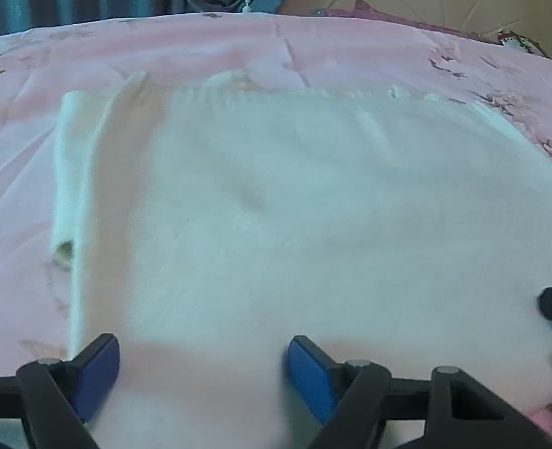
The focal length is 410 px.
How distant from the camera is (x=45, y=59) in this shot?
32.0 cm

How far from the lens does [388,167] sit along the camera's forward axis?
264 millimetres

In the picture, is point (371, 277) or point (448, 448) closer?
point (448, 448)

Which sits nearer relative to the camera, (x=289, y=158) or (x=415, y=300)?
(x=415, y=300)

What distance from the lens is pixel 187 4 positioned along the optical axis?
1328mm

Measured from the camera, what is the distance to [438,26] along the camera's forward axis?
1.708 metres

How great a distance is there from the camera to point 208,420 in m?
0.132

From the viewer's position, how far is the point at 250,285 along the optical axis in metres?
0.179

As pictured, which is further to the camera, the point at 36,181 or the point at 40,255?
the point at 36,181

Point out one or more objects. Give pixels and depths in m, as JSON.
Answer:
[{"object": "cream garment", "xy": [324, 217], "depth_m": 0.219}]

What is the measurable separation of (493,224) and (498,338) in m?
0.092

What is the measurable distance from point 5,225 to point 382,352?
19.3cm

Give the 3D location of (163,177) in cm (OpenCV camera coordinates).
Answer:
(-6.2, -2.7, 22.1)

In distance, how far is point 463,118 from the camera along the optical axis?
352 mm

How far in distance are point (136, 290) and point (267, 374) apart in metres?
0.066

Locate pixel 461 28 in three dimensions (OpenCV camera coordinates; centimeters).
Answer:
(96.6, -97.0, 173.9)

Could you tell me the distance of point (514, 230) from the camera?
0.247m

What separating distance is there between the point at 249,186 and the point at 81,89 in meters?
0.177
